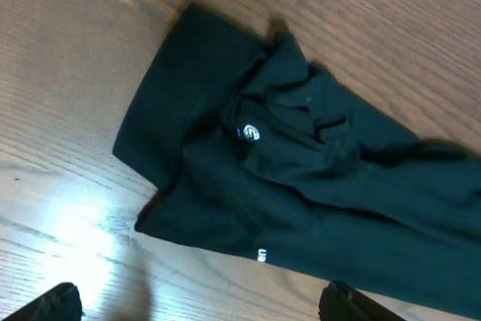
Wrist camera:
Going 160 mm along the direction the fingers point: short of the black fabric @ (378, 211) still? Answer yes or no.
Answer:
Yes
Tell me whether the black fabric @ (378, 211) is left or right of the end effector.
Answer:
Right
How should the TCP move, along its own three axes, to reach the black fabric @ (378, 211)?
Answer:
Right: 214 mm, down: 134 mm, forward: 271 mm
